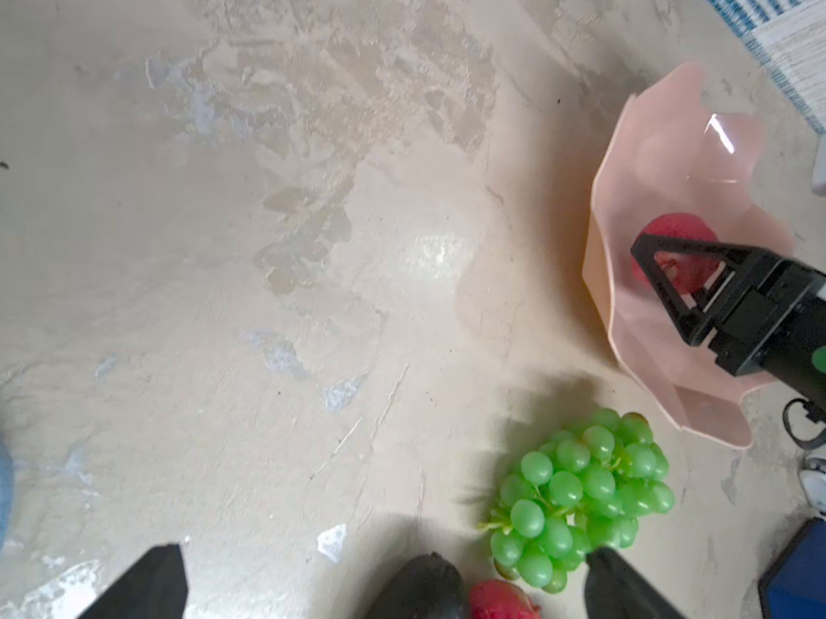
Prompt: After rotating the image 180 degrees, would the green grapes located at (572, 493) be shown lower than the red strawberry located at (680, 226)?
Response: no

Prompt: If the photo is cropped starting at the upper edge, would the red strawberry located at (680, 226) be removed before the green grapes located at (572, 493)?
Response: yes

